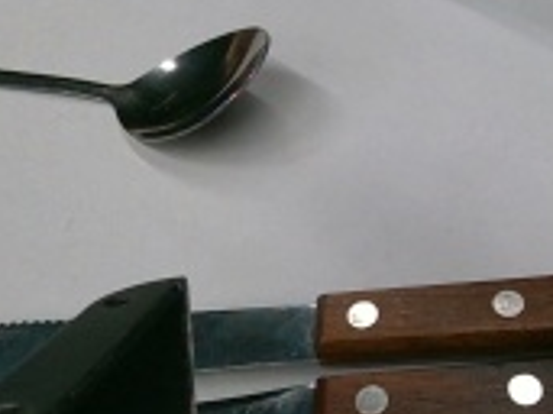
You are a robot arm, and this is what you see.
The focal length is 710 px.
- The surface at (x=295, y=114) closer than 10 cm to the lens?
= no
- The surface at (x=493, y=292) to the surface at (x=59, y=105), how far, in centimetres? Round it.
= 13
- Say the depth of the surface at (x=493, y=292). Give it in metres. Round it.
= 0.13
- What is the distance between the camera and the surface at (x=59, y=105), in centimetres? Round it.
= 21
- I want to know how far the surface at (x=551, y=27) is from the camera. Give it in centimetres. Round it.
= 19
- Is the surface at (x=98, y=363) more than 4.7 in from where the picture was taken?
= no
